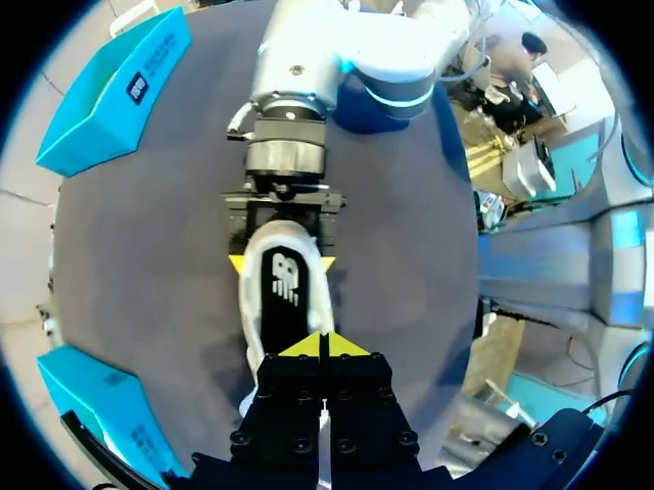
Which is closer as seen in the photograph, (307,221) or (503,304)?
(307,221)

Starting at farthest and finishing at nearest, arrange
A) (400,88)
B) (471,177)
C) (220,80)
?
(471,177) → (220,80) → (400,88)

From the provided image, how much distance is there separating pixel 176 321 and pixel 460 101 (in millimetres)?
2276

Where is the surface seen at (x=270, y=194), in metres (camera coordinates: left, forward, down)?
(0.057, 0.215, -0.058)

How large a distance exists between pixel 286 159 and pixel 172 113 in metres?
0.332

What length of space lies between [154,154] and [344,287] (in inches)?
15.06

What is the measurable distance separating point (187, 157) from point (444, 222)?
1.422 ft

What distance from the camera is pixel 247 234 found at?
0.230 m

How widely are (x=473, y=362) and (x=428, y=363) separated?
148.7 centimetres

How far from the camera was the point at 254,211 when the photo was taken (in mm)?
271

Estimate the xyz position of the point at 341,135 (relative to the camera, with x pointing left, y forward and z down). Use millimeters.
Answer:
(-26, 307, -181)

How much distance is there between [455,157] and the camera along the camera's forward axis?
34.5 cm

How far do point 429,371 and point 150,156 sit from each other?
61.7 centimetres

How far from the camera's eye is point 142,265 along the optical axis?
245 mm

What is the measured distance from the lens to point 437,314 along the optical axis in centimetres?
31.8

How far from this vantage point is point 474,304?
1.095 ft

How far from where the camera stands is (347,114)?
0.311 meters

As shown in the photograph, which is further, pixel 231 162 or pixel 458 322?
pixel 458 322

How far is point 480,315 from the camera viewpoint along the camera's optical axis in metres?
0.836

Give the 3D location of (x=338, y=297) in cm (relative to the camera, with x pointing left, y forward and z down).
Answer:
(-1.8, 29.3, 6.5)

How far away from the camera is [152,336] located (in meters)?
0.241

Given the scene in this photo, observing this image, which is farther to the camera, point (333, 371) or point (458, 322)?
point (458, 322)

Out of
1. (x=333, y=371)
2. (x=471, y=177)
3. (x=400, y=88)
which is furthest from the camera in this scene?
(x=471, y=177)
